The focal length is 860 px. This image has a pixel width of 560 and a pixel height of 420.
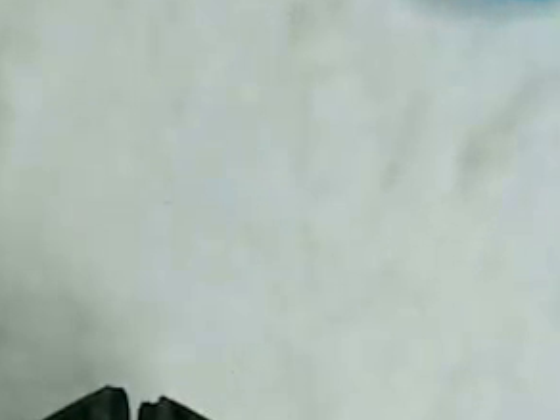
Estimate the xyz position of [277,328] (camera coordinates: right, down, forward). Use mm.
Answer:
(0, 24, 177)

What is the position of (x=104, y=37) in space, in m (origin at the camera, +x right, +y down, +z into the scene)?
(-0.035, -0.034, 0.173)

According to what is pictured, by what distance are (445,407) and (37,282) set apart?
88mm

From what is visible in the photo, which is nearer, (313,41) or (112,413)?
(112,413)

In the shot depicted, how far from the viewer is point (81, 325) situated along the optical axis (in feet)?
0.53

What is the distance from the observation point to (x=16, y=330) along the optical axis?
15.9 centimetres

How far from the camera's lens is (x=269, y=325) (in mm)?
176

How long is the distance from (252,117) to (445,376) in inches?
2.66

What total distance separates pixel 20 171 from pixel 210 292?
0.04 meters

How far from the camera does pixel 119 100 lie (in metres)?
0.17

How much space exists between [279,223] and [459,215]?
0.04 m

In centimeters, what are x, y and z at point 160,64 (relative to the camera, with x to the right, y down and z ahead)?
(-2.4, -2.9, 17.6)

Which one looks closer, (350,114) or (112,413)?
(112,413)

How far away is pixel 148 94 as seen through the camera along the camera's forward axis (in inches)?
6.88

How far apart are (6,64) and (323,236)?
72mm

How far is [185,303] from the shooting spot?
17.2 centimetres

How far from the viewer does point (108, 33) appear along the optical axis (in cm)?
17.3

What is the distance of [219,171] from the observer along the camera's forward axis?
0.18 metres

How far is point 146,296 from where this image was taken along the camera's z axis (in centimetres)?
16.9

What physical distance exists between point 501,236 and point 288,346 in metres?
0.05
